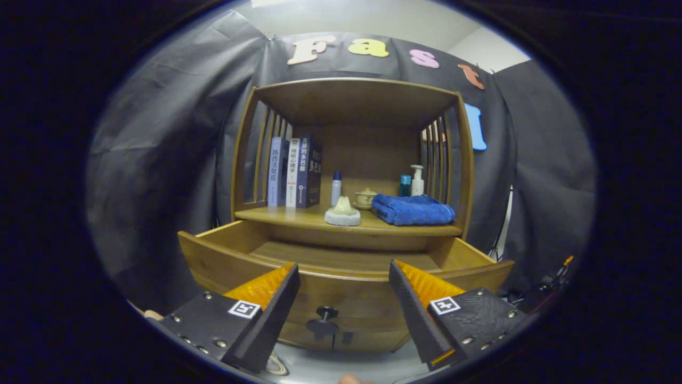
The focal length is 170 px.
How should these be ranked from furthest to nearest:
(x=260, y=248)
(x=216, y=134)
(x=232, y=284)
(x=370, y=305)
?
(x=216, y=134)
(x=260, y=248)
(x=232, y=284)
(x=370, y=305)

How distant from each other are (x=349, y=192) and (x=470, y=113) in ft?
2.810

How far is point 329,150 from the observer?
681 mm

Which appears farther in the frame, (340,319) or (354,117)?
(354,117)

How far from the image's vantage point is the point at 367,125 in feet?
2.083

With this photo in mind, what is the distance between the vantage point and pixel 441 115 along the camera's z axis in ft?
1.409

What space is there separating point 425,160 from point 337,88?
440 millimetres

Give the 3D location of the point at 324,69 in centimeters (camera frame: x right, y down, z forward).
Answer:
(-10.7, -76.8, 65.4)

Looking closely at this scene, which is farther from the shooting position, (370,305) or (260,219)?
(260,219)

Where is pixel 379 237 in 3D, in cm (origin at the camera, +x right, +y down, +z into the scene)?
(9.7, 12.5, 47.8)

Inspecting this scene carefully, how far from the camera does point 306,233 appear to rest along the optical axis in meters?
0.492

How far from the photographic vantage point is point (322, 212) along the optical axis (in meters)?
0.492

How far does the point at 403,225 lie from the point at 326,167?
0.439 m

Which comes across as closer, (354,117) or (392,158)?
(354,117)

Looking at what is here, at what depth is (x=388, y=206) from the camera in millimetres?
399

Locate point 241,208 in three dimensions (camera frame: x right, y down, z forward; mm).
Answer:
(-258, 26, 380)

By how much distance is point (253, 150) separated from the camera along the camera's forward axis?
2.192 ft

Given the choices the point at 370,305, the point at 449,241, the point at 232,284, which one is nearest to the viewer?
the point at 370,305

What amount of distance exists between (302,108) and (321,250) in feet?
1.686

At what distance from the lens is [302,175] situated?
52.8 cm

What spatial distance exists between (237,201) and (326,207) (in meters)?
0.296

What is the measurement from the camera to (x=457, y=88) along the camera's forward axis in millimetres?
645

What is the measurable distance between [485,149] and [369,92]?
2.490ft
